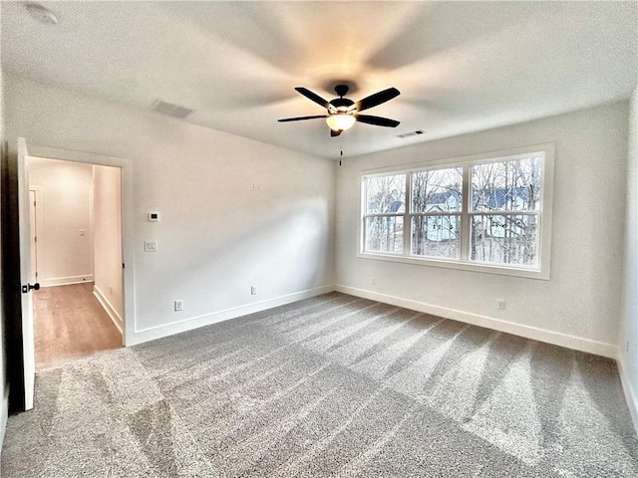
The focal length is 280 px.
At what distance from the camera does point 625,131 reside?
109 inches

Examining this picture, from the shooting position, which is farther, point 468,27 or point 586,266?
point 586,266

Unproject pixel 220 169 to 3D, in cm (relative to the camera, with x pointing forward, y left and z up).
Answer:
(382, 134, 95)

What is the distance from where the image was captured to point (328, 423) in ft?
6.32

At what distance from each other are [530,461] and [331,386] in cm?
135

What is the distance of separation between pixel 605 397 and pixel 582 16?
2751 mm

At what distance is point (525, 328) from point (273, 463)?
3.34 m

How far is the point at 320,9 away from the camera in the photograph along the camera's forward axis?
162 centimetres

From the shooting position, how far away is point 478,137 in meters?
3.77

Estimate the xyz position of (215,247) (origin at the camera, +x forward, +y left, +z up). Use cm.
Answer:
(382, 141, -12)

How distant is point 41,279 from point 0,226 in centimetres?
542

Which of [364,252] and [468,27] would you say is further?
[364,252]

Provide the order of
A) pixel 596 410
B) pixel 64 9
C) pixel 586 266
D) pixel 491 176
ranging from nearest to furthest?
pixel 64 9
pixel 596 410
pixel 586 266
pixel 491 176

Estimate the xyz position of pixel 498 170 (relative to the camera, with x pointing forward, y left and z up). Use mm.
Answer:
(3711, -2386, 905)

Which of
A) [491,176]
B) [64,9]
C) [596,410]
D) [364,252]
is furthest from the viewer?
[364,252]

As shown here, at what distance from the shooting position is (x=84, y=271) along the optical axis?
21.2 feet

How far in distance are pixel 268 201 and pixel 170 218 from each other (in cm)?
148

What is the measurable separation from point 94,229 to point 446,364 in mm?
6712

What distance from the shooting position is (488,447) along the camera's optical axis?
173 cm

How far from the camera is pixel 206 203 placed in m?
3.70

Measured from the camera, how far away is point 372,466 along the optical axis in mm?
1585

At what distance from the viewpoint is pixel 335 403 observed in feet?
7.03

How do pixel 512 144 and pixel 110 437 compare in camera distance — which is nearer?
pixel 110 437
